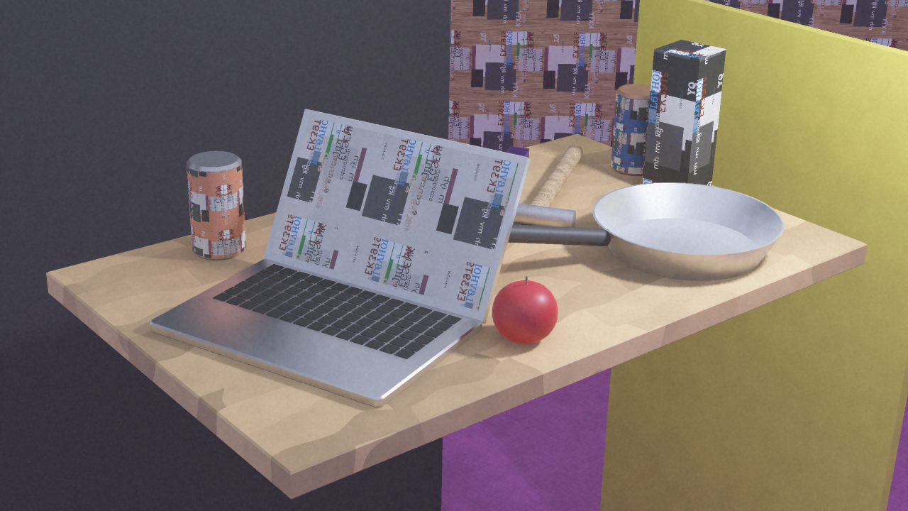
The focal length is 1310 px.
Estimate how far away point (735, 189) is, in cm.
203.2
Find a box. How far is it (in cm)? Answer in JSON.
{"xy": [684, 113], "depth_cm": 178.4}
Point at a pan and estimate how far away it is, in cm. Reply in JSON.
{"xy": [674, 229], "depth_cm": 172.5}
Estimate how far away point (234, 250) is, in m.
1.617
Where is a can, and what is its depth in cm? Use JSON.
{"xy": [216, 205], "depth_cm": 158.3}
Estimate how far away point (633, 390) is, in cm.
233.3
